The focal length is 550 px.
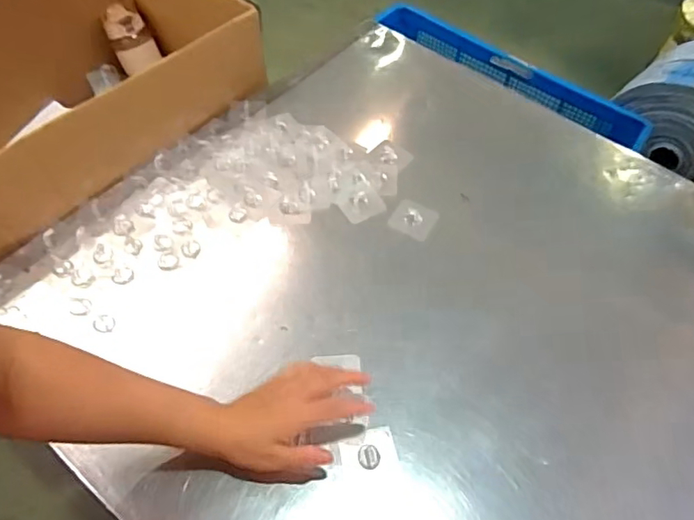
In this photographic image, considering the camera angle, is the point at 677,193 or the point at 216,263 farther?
the point at 677,193

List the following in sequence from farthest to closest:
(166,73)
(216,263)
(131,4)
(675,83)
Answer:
(675,83)
(131,4)
(166,73)
(216,263)

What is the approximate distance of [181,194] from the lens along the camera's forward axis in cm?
73.1

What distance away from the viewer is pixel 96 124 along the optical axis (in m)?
0.705

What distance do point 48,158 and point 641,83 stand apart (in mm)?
1616

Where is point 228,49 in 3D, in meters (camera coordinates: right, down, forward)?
(-0.174, -0.310, 0.812)

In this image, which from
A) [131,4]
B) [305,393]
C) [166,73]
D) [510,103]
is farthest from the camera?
[131,4]

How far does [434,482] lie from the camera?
54.5 cm

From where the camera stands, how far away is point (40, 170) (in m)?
0.672

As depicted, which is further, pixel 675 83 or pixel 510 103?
pixel 675 83

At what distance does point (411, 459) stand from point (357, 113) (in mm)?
511

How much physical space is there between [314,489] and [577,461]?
0.266 m

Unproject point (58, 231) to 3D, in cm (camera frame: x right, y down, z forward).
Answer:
(-35.7, -3.5, 69.1)

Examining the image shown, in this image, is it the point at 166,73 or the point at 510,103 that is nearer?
the point at 166,73

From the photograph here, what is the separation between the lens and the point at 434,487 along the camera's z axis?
54.3 centimetres

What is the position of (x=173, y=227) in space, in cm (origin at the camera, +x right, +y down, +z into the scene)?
(-21.8, -4.1, 69.8)

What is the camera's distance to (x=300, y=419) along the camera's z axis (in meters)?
0.502

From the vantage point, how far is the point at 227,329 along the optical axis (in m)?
0.625

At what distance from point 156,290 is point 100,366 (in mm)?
199

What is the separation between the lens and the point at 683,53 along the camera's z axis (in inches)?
64.86

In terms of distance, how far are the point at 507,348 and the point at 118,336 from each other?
0.436 meters

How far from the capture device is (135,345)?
2.000 ft

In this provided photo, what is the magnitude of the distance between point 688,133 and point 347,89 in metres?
1.178
